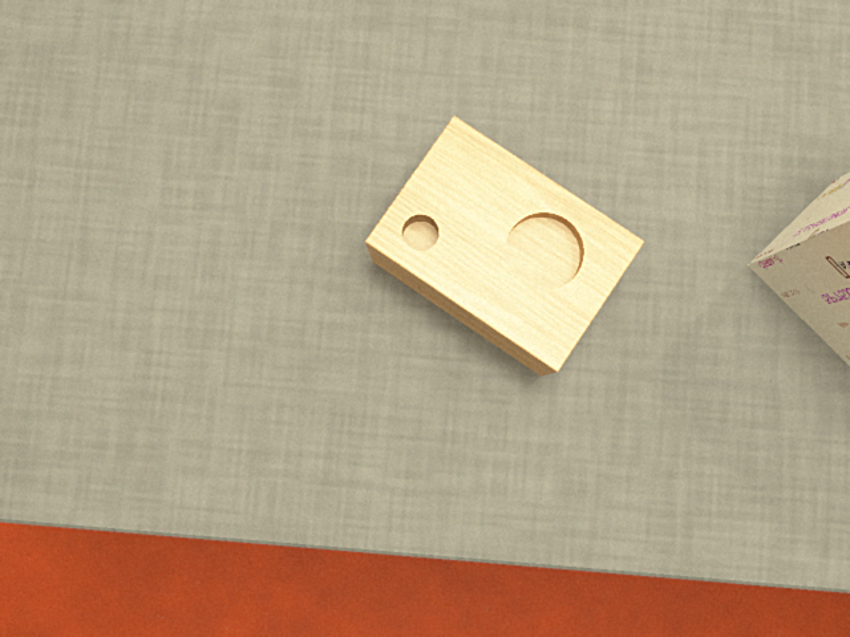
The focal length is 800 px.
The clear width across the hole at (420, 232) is 1.8 cm.
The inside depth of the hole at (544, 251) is 1.0 cm.
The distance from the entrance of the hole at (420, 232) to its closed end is 1.4 cm.
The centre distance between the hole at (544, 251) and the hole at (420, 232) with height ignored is 5.9 cm.
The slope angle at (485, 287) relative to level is 0°.
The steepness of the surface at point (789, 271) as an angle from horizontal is 90°.
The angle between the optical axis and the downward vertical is 6°.
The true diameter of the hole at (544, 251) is 3.7 cm.
